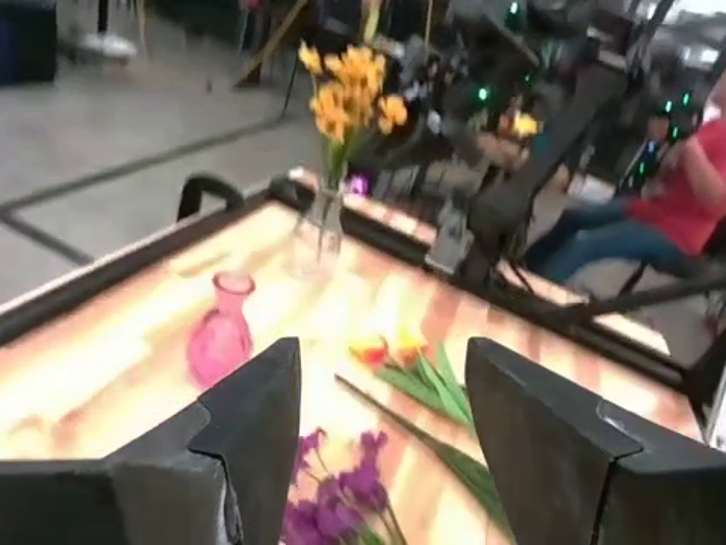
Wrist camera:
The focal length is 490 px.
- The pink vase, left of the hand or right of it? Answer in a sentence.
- From the hand's current position, the pink vase is to the left.
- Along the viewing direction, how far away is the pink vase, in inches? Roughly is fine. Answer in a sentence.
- The pink vase sits 17 in from the camera.
